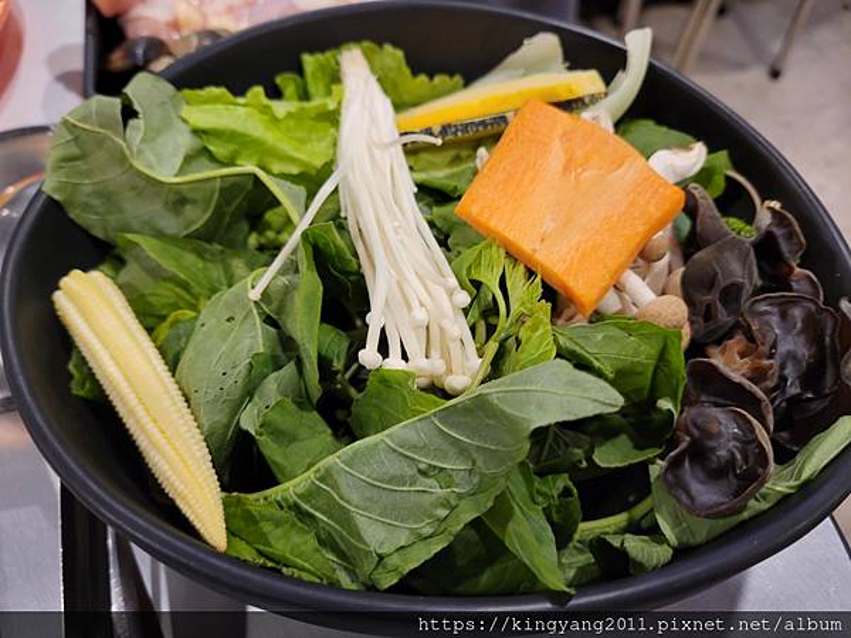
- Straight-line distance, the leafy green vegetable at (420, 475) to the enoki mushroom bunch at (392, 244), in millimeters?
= 90
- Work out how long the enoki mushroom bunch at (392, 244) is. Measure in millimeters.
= 118
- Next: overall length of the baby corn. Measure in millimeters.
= 97
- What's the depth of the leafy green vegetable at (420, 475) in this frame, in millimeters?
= 375
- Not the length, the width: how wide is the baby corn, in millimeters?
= 20
